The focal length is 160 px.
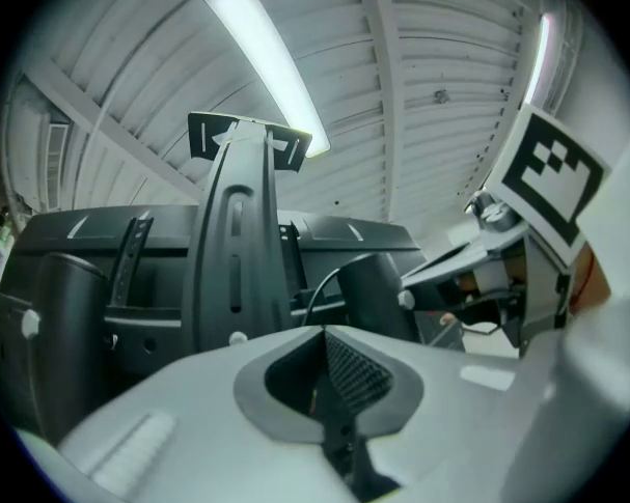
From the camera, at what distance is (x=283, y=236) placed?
0.25 metres

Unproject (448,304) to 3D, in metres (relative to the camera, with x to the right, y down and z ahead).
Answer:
(0.090, 0.036, 0.083)

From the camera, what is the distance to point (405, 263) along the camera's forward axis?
375 mm

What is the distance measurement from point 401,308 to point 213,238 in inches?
5.98

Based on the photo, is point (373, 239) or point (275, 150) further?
point (373, 239)

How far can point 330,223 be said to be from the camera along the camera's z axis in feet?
1.21

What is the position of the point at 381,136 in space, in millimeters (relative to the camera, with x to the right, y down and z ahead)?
(673, -1182, 1311)

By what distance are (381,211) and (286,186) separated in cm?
170.1

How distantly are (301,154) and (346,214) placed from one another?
220.1 centimetres

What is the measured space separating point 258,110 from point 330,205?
1.50 m

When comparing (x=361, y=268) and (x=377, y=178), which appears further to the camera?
(x=377, y=178)

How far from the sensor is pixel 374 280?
105mm

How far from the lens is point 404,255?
0.40 m

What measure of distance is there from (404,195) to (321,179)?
1468 millimetres

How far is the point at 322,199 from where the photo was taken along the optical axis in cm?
204.2

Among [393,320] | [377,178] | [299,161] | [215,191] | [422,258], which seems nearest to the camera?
[393,320]

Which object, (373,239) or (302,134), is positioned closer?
(302,134)

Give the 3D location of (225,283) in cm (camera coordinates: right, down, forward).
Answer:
(-6.5, 2.4, 10.5)

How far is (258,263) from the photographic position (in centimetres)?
12.3

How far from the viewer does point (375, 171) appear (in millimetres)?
1754

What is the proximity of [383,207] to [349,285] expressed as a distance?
108.23 inches

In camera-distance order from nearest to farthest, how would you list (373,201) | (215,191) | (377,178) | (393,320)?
(393,320) < (215,191) < (377,178) < (373,201)

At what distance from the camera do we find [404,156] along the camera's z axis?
5.178ft
